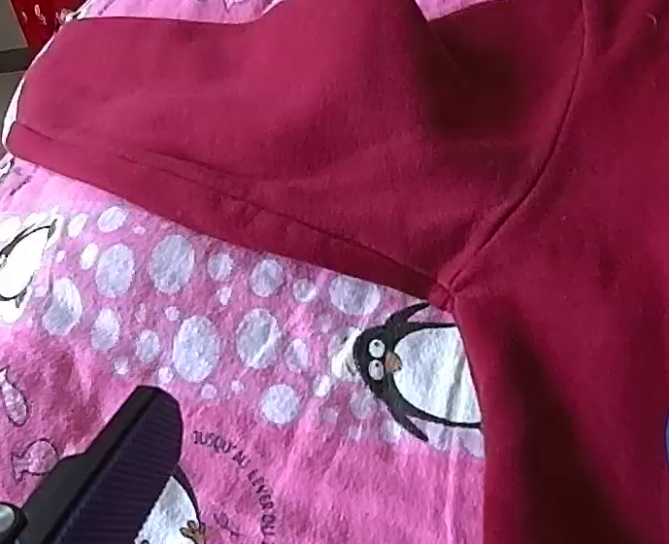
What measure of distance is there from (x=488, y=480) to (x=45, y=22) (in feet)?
5.247

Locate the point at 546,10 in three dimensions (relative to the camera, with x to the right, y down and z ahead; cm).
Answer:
(9.7, -12.3, 24.7)

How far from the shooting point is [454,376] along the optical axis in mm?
204

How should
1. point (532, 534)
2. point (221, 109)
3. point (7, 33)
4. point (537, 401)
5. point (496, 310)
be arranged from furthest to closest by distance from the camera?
point (7, 33) > point (221, 109) > point (496, 310) > point (537, 401) > point (532, 534)

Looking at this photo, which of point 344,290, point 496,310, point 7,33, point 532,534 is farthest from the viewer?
point 7,33

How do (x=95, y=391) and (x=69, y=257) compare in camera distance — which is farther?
(x=69, y=257)

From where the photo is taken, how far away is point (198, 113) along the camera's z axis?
0.879 feet

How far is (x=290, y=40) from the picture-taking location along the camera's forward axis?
0.828ft

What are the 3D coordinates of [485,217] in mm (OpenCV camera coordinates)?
(54, -19, 206)

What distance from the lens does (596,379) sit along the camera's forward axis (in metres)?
0.169

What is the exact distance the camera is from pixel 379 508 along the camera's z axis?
18.1 cm

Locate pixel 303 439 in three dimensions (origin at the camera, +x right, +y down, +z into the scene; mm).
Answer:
(-11, 56, 196)

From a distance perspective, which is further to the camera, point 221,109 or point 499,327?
point 221,109

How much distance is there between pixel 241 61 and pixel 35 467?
0.678ft

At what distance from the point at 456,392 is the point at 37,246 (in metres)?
0.189

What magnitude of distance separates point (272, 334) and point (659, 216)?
0.147 metres

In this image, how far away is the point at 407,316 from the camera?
0.218m

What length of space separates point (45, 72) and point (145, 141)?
0.499 ft

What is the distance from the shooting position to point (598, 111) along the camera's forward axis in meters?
0.219

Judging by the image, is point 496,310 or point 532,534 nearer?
point 532,534

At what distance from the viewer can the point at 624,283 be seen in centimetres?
17.9

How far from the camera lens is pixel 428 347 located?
0.211 m

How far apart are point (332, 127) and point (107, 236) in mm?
104
